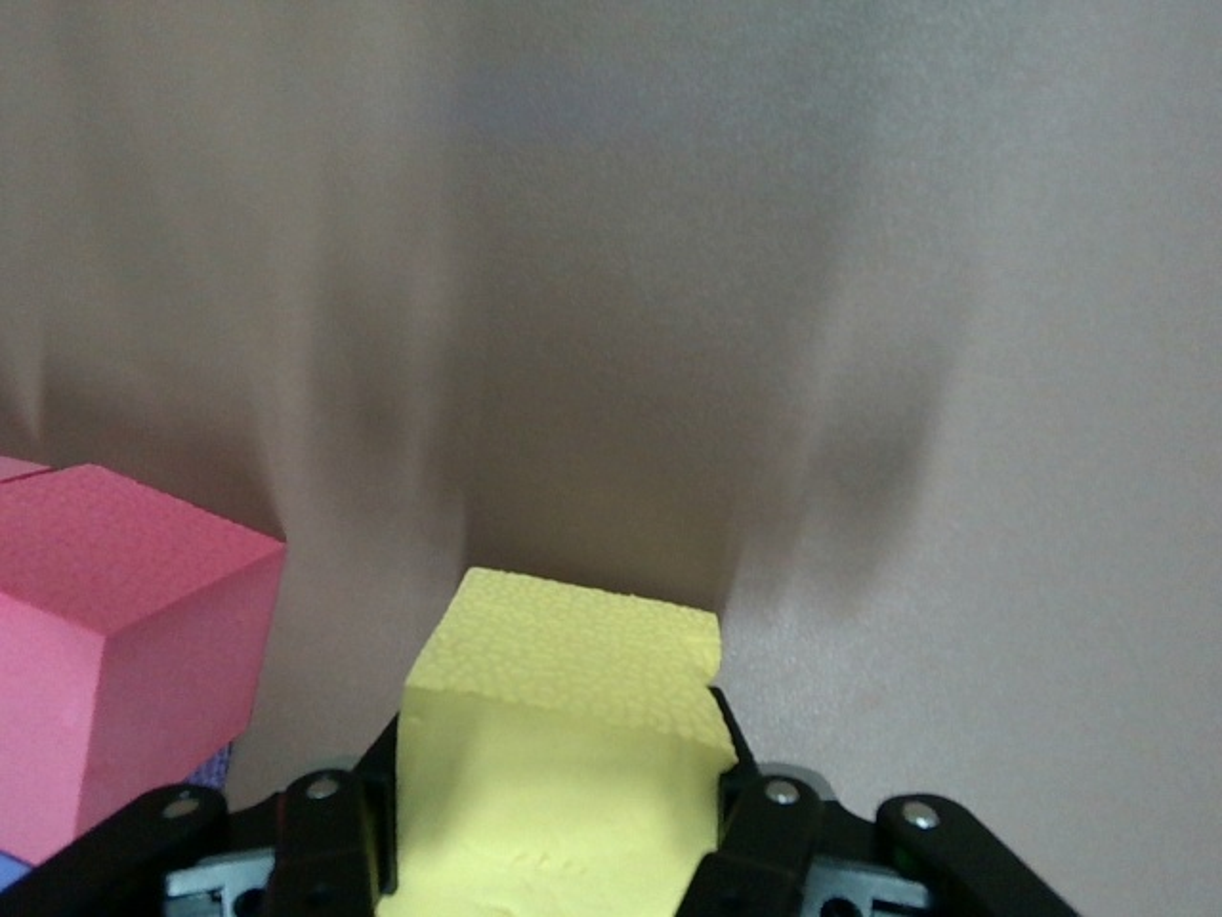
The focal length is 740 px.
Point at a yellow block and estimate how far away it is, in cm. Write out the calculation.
Position in the image: (566, 749)
Edges: (399, 739), (716, 774)
Size in pixels = sqrt((716 - 399)^2 + (774 - 739)^2) = 319 px
True size ≈ 5.3 cm
Distance from the camera = focal length * true size / size in pixels = 740 * 5.3 / 319 = 12.3 cm
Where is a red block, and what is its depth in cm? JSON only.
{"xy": [138, 597], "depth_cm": 15.3}
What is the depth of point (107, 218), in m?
0.184
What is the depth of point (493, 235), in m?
0.169
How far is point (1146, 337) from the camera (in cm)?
15.0
